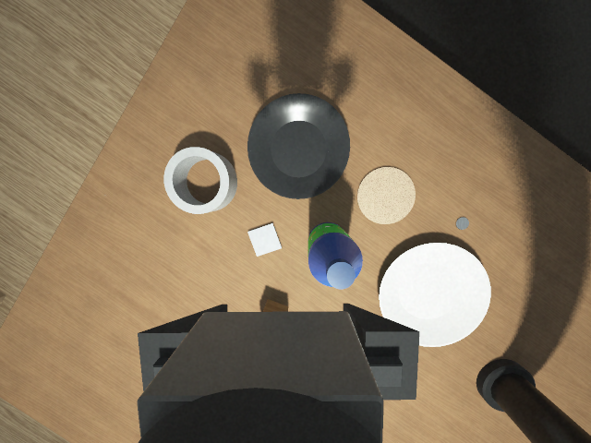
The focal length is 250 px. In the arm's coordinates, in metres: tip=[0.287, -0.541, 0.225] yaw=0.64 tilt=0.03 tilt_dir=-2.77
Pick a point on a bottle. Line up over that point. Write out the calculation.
Bottle: pixel (332, 252)
Spot straight below the gripper: (298, 233)
Offset right in the picture ≈ 0.044 m
Offset up in the picture ≈ 0.004 m
Picture right, in the arm's axes = (cos(yaw), sin(yaw)) = (cos(0.64), sin(0.64)) = (0.802, 0.597)
Picture up, in the arm's axes = (-sin(yaw), cos(yaw)) = (-0.597, 0.802)
Move = offset right × picture right + offset up × picture up = 0.044 × (0.802, 0.597) + 0.004 × (-0.597, 0.802) = (0.033, 0.029) m
Target = tip + move = (0.287, -0.541) + (0.033, 0.029) = (0.320, -0.512) m
Distance to move = √(0.033² + 0.029²) = 0.044 m
Lined up before moving (within 0.02 m)? 0.044 ≥ 0.02, so no
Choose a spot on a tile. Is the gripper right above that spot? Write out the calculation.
Tile: pixel (264, 239)
Spot straight below the gripper: (298, 233)
Offset right in the picture ≈ -0.060 m
Offset up in the picture ≈ -0.009 m
Picture right, in the arm's axes = (cos(yaw), sin(yaw)) = (cos(0.64), sin(0.64)) = (0.802, 0.597)
Picture up, in the arm's axes = (-sin(yaw), cos(yaw)) = (-0.597, 0.802)
Move = offset right × picture right + offset up × picture up = -0.060 × (0.802, 0.597) + (-0.009) × (-0.597, 0.802) = (-0.043, -0.043) m
Target = tip + move = (0.287, -0.541) + (-0.043, -0.043) = (0.244, -0.584) m
Distance to move = √((-0.043)² + (-0.043)²) = 0.061 m
Lined up (within 0.02 m)? 0.061 ≥ 0.02, so no
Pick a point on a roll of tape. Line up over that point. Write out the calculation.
Roll of tape: pixel (180, 176)
Spot straight below the gripper: (298, 233)
Offset right in the picture ≈ -0.195 m
Offset up in the picture ≈ 0.100 m
Picture right, in the arm's axes = (cos(yaw), sin(yaw)) = (cos(0.64), sin(0.64)) = (0.802, 0.597)
Picture up, in the arm's axes = (-sin(yaw), cos(yaw)) = (-0.597, 0.802)
Move = offset right × picture right + offset up × picture up = -0.195 × (0.802, 0.597) + 0.100 × (-0.597, 0.802) = (-0.216, -0.036) m
Target = tip + move = (0.287, -0.541) + (-0.216, -0.036) = (0.071, -0.577) m
Distance to move = √((-0.216)² + (-0.036)²) = 0.219 m
Lined up before moving (within 0.02 m)? 0.219 ≥ 0.02, so no
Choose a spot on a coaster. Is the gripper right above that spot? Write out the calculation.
Coaster: pixel (386, 196)
Spot straight below the gripper: (298, 233)
Offset right in the picture ≈ 0.148 m
Offset up in the picture ≈ 0.065 m
Picture right, in the arm's axes = (cos(yaw), sin(yaw)) = (cos(0.64), sin(0.64)) = (0.802, 0.597)
Picture up, in the arm's axes = (-sin(yaw), cos(yaw)) = (-0.597, 0.802)
Move = offset right × picture right + offset up × picture up = 0.148 × (0.802, 0.597) + 0.065 × (-0.597, 0.802) = (0.080, 0.140) m
Target = tip + move = (0.287, -0.541) + (0.080, 0.140) = (0.367, -0.401) m
Distance to move = √(0.080² + 0.140²) = 0.161 m
Lined up (within 0.02 m)? 0.161 ≥ 0.02, so no
